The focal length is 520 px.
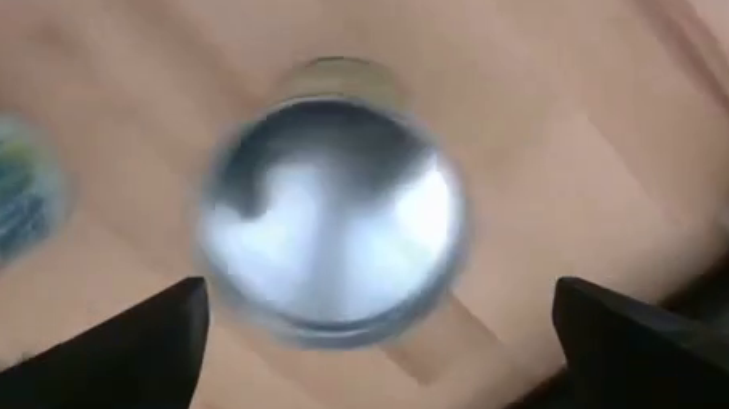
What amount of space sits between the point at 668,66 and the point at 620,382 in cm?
16.5

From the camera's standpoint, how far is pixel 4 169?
0.623 feet

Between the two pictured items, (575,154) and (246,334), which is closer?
(575,154)

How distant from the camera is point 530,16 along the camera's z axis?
201mm

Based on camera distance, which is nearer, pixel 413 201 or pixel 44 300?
pixel 413 201

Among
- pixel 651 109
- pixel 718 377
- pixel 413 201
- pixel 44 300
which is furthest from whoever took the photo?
pixel 44 300

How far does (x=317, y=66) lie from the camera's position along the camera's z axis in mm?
199

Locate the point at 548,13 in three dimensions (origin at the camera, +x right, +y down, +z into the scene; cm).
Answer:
(6.9, -7.2, 20.1)

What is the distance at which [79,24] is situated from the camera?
198 millimetres

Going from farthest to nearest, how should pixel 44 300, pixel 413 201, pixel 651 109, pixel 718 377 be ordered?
pixel 44 300, pixel 651 109, pixel 413 201, pixel 718 377

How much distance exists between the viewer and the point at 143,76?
0.20 metres

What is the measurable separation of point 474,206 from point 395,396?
4.21 inches

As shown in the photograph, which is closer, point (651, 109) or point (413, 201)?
point (413, 201)

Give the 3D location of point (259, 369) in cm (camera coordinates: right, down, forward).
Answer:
(-5.2, 8.2, 25.5)

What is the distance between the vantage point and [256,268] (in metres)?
0.13

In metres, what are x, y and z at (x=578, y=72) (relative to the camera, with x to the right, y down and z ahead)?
(0.084, -0.052, 0.209)

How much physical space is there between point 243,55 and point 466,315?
0.15 m

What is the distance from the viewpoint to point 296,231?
0.13 meters

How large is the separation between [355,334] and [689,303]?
0.17 metres

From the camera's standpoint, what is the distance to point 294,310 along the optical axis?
139 mm

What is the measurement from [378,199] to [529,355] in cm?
16.3

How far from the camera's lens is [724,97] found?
8.38 inches

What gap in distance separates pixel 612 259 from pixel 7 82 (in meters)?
0.27
